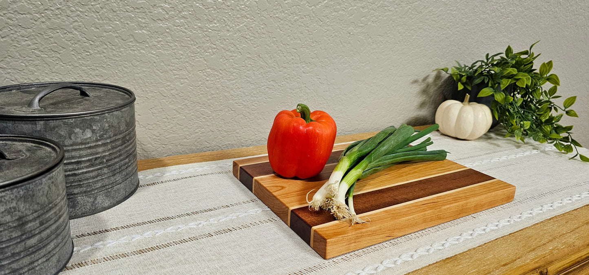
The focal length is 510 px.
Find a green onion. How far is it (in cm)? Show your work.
Position in the image: (383, 162)
Edges: (329, 207), (436, 124)
Apparent size = √((436 - 329)² + (207 - 124)²) = 135 px
Real size ≈ 17.8 cm
Depth = focal length · real size / apparent size = 510 · 17.8 / 135 = 67.2 cm
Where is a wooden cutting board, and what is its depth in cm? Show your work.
Position in the image: (374, 200)
Edges: (235, 177), (513, 195)
Apparent size = √((513 - 235)² + (195 - 177)²) = 279 px
Real size ≈ 33.6 cm
Depth = focal length · real size / apparent size = 510 · 33.6 / 279 = 61.4 cm
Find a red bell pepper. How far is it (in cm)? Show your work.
Position in the image: (301, 142)
Edges: (281, 175), (319, 111)
Apparent size = √((319 - 281)² + (175 - 111)²) = 74 px
Real size ≈ 9.3 cm
Depth = focal length · real size / apparent size = 510 · 9.3 / 74 = 64.1 cm
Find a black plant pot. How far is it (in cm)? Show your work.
Position in the image: (479, 99)
Edges: (452, 92), (511, 95)
Apparent size = √((511 - 452)² + (95 - 92)²) = 59 px
Real size ≈ 10.8 cm
Depth = focal length · real size / apparent size = 510 · 10.8 / 59 = 93.4 cm
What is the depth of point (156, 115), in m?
0.735
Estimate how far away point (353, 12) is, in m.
0.830
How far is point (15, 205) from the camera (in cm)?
42.8
